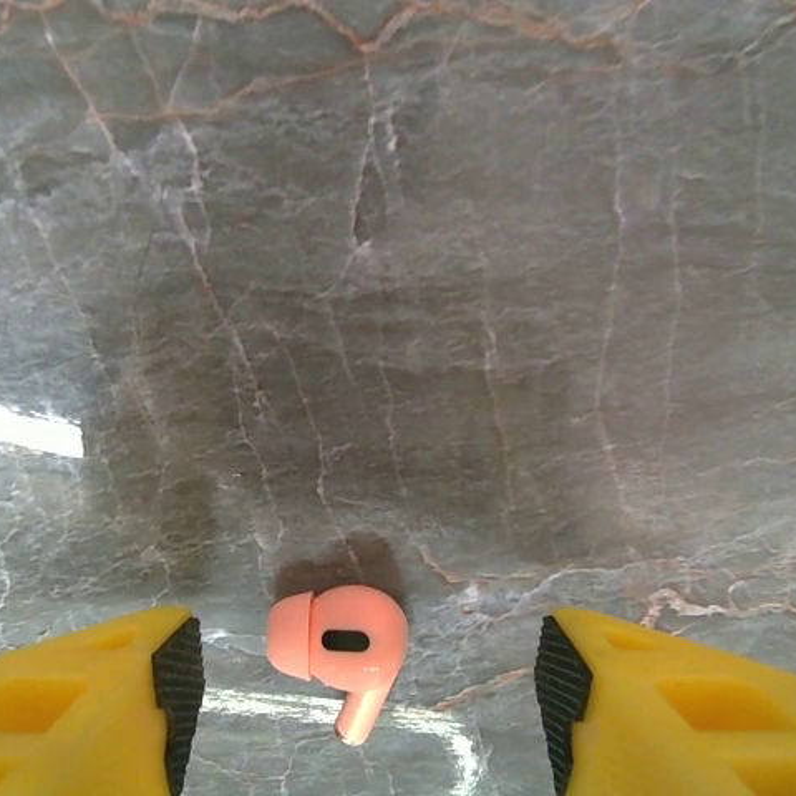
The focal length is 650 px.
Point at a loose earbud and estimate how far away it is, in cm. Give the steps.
Pixel: (337, 639)
Endpoints: (297, 595), (389, 691)
Apparent size = sqrt((389 - 297)^2 + (691 - 595)^2) = 133 px
Actual size ≈ 2.0 cm
Depth = focal length * actual size / apparent size = 650 * 2.0 / 133 = 9.8 cm
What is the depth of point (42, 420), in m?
0.089
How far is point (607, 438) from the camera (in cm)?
9.8
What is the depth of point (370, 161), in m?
0.080
